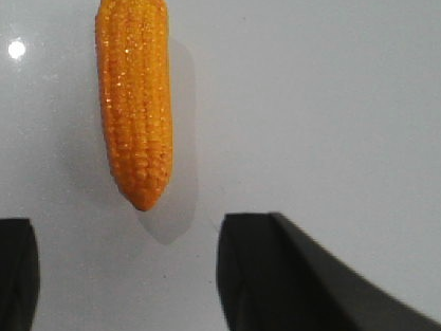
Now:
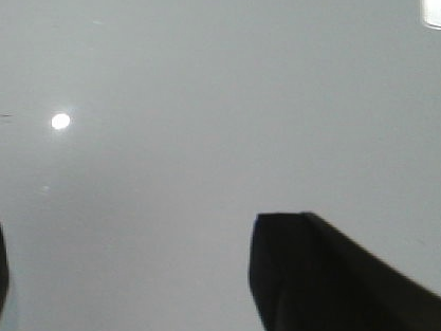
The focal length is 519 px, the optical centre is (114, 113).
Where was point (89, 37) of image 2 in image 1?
out of view
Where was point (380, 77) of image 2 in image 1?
out of view
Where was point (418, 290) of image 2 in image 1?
on the gripper
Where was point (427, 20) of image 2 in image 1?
out of view
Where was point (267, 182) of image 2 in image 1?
out of view
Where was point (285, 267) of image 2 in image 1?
on the gripper
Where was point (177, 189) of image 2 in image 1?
out of view
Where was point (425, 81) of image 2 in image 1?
out of view
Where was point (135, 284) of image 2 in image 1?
[40, 69]
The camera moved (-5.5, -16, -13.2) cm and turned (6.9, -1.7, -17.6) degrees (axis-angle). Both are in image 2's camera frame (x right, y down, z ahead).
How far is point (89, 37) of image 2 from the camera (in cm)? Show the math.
Match in image 1: out of view, so can't triangulate
Depth: about 62.6 cm
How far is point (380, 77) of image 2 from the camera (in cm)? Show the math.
Match in image 1: out of view, so can't triangulate
Depth: about 59.3 cm
